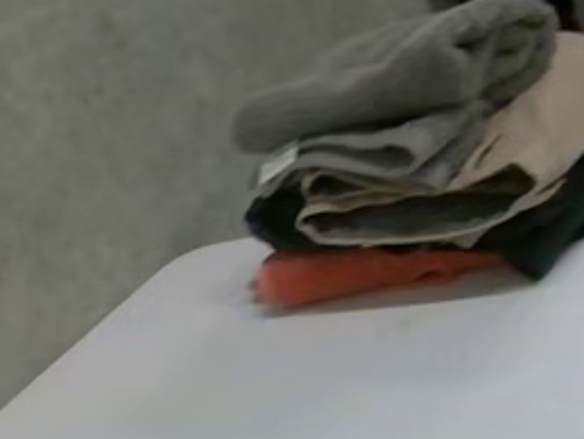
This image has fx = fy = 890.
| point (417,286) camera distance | 26.4 inches. |
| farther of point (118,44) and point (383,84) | Point (118,44). |
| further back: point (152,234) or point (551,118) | Point (152,234). |
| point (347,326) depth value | 25.8 inches. |
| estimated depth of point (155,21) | 42.1 inches. |
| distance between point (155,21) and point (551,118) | 23.8 inches. |
